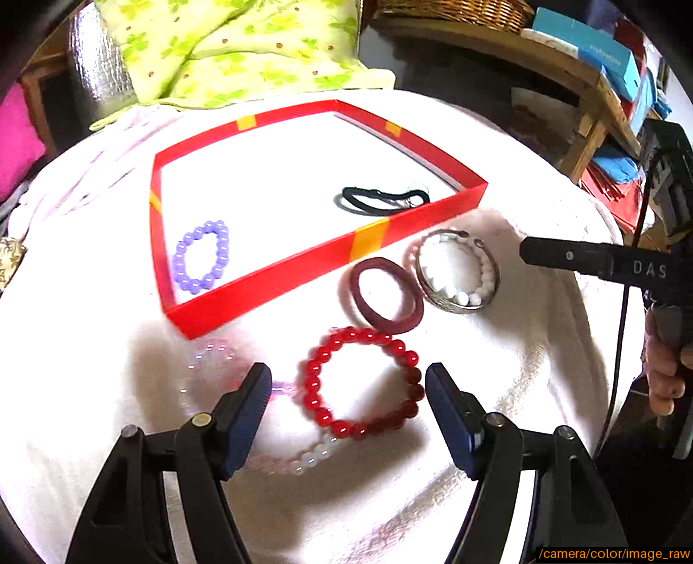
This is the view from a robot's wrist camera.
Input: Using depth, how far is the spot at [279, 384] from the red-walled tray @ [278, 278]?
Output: 57 mm
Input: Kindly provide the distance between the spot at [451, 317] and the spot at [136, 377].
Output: 201 mm
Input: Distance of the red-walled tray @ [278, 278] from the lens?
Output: 143 mm
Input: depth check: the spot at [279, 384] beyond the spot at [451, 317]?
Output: No
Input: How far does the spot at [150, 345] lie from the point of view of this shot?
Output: 135 mm
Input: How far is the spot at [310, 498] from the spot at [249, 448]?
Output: 50 mm
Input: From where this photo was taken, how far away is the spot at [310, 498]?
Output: 100 mm
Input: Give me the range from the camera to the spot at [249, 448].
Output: 79 mm
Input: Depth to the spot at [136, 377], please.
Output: 122 mm
